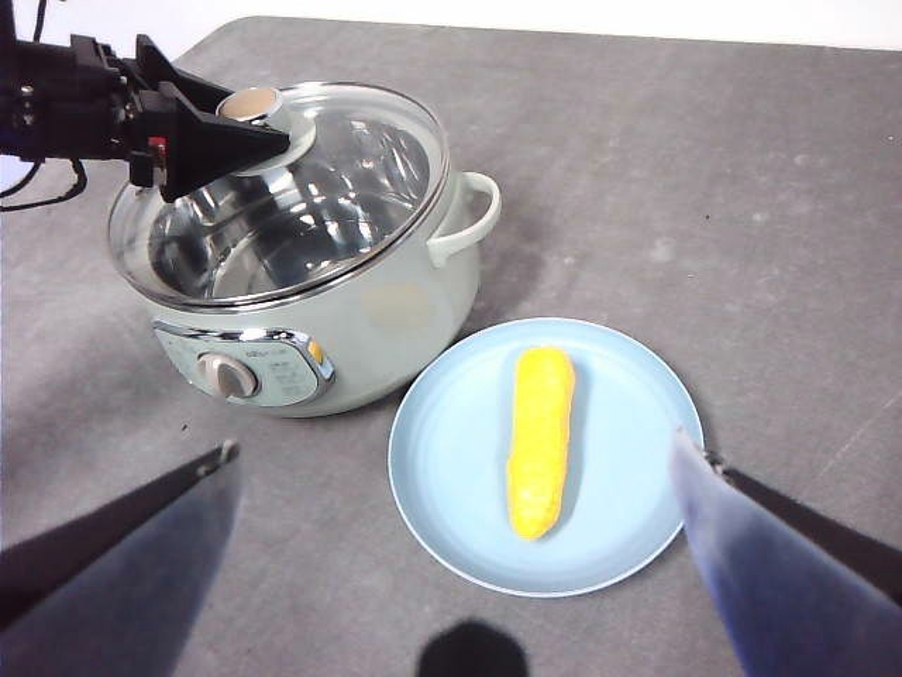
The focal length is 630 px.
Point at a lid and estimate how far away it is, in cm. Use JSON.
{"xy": [271, 232], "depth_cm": 52.6}
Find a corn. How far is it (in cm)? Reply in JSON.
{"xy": [546, 377], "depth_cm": 41.3}
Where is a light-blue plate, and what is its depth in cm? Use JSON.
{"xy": [622, 518], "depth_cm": 38.5}
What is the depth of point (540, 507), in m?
0.372
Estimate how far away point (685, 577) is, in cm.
36.2
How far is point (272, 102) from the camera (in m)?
0.404
